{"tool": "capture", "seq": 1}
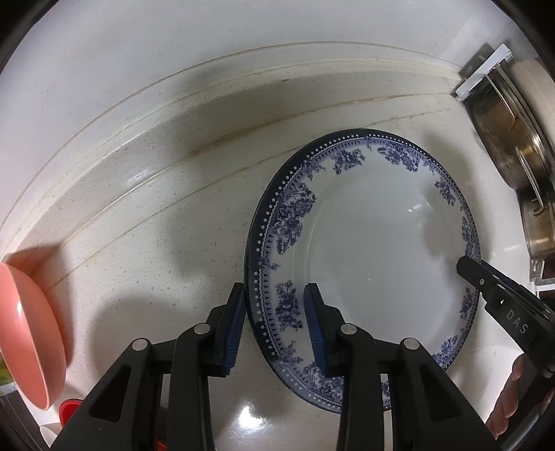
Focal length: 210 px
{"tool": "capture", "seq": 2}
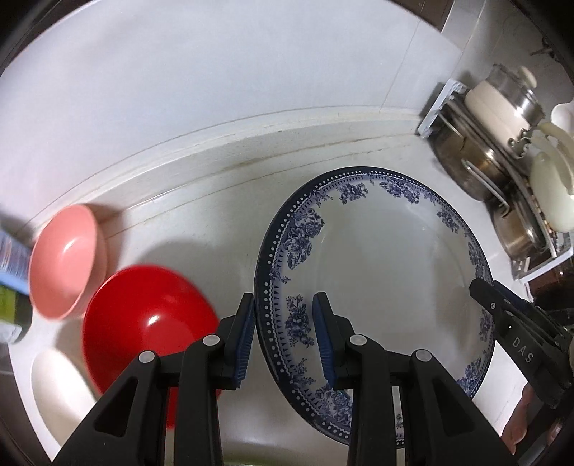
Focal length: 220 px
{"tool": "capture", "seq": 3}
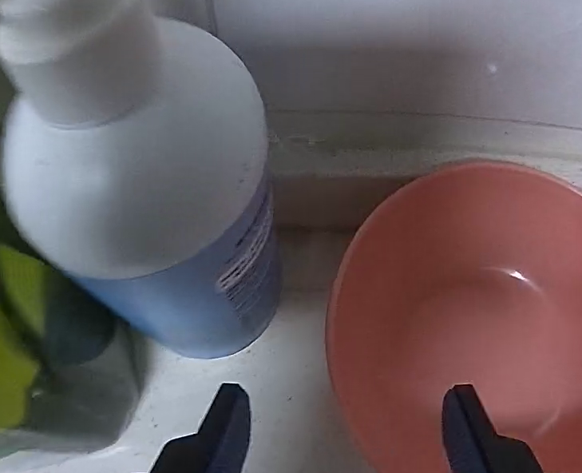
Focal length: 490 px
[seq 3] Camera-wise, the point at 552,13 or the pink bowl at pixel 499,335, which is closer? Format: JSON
{"value": "point at 552,13"}
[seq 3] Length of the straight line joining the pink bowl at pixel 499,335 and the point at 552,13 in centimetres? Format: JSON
{"value_cm": 12.2}
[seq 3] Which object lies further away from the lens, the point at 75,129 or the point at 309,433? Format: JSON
{"value": "point at 309,433"}
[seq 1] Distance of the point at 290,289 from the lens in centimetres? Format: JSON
{"value_cm": 11.8}
